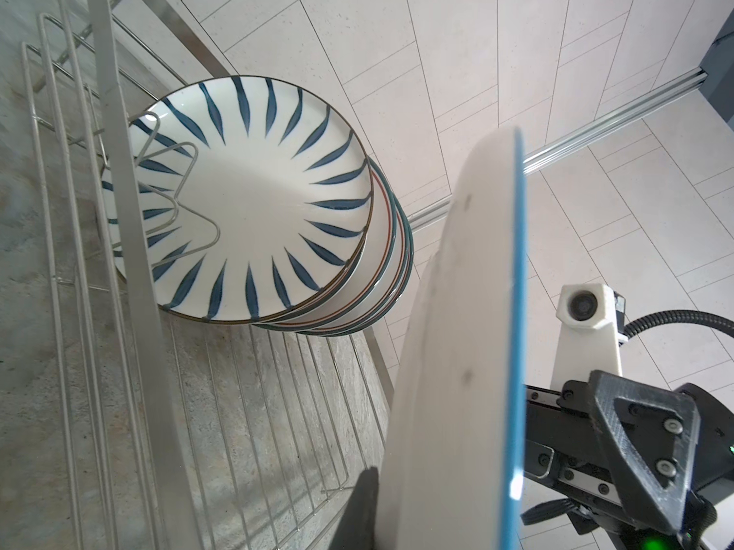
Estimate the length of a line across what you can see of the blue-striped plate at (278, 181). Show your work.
Physical size ~ 20.2 cm
Opposite edges: (237, 76), (275, 318)
Size in pixels = sqrt((275 - 237)**2 + (318 - 76)**2) = 245 px
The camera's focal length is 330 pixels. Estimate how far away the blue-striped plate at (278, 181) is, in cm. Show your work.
Distance from the camera = focal length * physical size / size in pixels = 330 * 20.2 / 245 = 27.2 cm
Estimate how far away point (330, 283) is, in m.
0.244
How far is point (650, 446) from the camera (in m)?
0.172
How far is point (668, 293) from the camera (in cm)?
69.2
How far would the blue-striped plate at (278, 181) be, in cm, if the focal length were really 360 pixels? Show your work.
Distance from the camera = focal length * physical size / size in pixels = 360 * 20.2 / 245 = 29.7 cm
